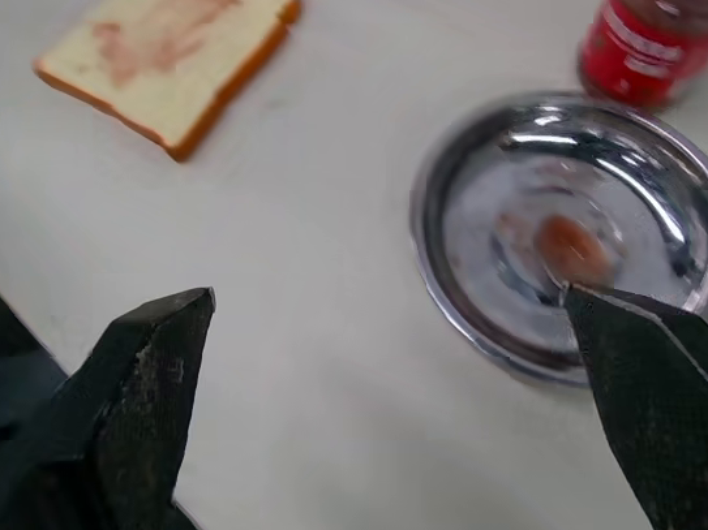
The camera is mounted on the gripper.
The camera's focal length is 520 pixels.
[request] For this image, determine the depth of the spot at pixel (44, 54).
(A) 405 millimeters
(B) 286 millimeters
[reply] B
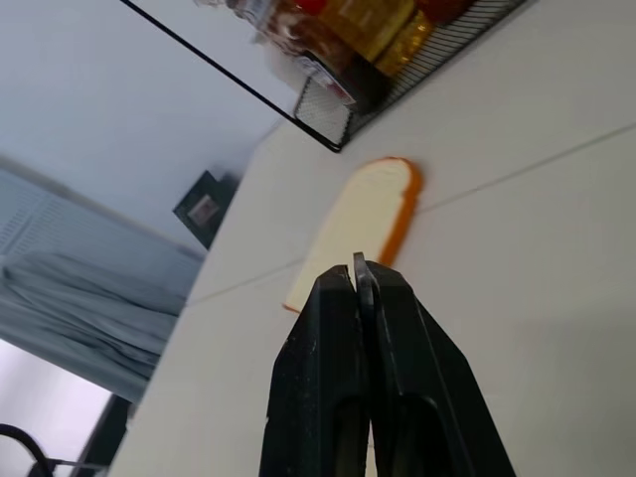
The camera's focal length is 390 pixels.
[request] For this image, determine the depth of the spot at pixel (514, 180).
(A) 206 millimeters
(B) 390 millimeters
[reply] A
